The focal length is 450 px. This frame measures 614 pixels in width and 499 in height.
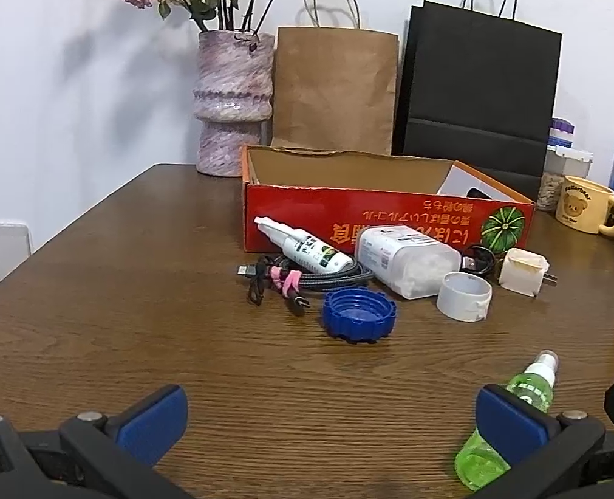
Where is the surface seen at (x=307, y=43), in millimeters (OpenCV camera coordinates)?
(-4, -347, 710)

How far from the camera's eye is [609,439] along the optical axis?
0.08 m

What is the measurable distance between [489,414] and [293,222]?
1.119 feet

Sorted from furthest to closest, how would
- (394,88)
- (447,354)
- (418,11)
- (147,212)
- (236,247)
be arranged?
(394,88)
(418,11)
(147,212)
(236,247)
(447,354)

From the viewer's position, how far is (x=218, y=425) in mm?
233

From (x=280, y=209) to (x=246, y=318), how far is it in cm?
13.6

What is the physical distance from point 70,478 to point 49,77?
0.93 m

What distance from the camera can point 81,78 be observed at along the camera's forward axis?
77.8 centimetres

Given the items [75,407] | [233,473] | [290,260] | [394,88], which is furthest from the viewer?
[394,88]

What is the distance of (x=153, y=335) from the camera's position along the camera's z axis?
1.004ft

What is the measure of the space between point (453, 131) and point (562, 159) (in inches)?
8.39

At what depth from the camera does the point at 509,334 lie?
1.126ft

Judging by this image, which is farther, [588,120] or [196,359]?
[588,120]

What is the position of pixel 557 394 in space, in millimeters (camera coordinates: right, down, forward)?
(174, 99, 270)

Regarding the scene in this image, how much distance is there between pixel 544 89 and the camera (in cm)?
65.2

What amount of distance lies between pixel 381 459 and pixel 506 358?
14.9 centimetres

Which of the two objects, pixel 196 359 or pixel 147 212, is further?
pixel 147 212

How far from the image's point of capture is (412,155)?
709 mm

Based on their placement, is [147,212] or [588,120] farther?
[588,120]

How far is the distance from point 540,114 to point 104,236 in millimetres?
680

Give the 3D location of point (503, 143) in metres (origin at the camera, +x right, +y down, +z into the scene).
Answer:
(0.323, -0.181, 0.690)

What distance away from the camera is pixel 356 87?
718mm

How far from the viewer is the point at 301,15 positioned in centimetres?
73.3
